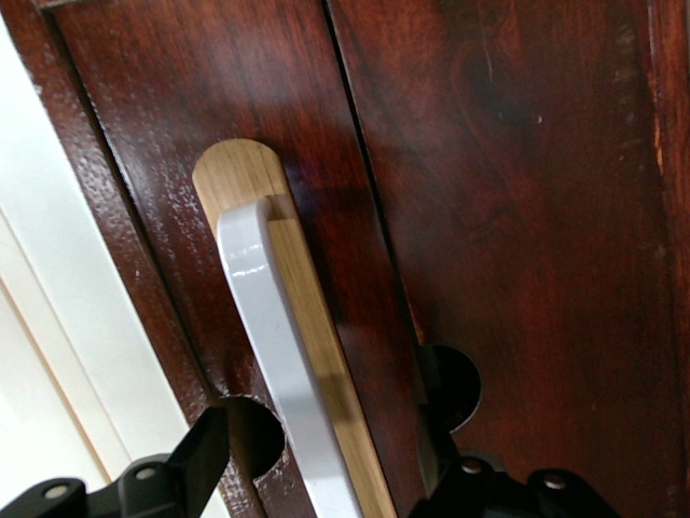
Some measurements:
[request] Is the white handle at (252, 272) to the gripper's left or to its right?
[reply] Left
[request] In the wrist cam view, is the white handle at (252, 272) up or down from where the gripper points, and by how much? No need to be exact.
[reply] 2 inches up
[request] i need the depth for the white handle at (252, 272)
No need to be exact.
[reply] About 5 inches
